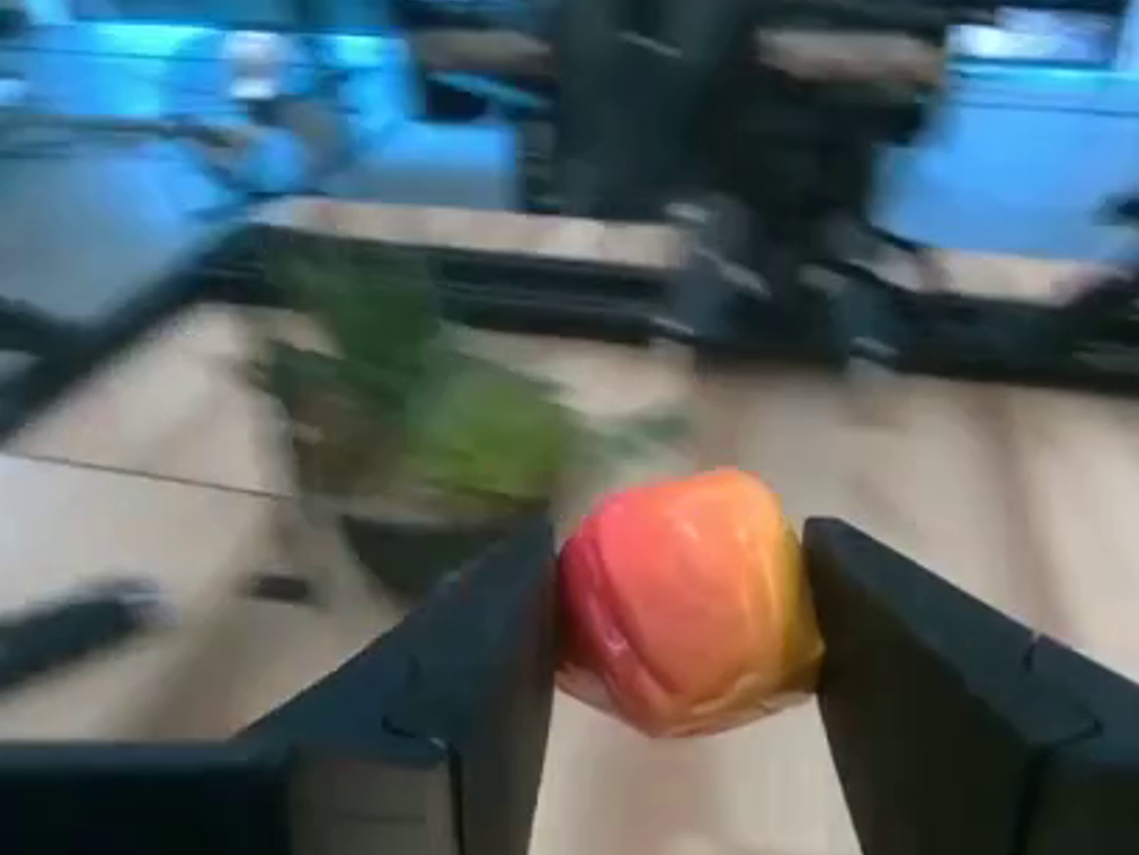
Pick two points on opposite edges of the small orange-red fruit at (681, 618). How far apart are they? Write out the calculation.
Physical span ≈ 2.6 cm
Edges: (658, 479), (702, 734)
Span in the image = √((702 − 658)² + (734 − 479)²) = 259 px
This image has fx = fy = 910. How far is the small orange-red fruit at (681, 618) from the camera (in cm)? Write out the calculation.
Depth = focal length × physical span ÷ span in the image = 910 × 2.6 ÷ 259 = 9.1 cm
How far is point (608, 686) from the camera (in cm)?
9.2
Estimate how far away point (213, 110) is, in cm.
290.1
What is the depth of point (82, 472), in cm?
34.4
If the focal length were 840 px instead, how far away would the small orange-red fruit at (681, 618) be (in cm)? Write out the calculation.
Depth = focal length × physical span ÷ span in the image = 840 × 2.6 ÷ 259 = 8.4 cm
